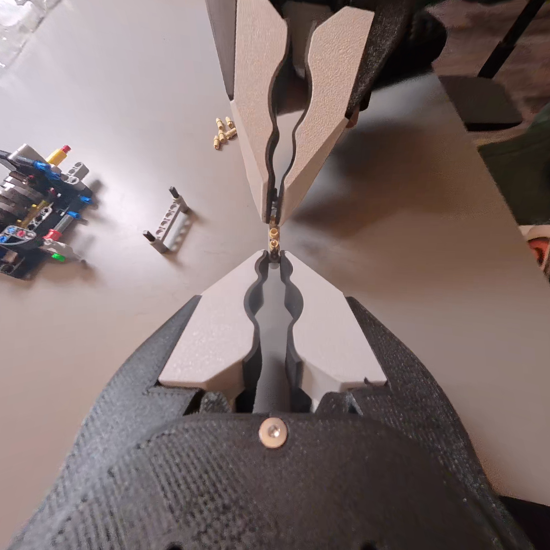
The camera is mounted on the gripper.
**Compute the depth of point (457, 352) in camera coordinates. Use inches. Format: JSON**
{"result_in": 5.9}

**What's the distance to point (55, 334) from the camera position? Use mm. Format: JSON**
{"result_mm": 158}

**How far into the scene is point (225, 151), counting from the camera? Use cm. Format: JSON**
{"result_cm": 21.9}

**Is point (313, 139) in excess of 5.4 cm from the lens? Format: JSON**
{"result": true}

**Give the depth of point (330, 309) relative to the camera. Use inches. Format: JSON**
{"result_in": 3.5}

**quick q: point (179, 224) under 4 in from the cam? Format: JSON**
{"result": false}

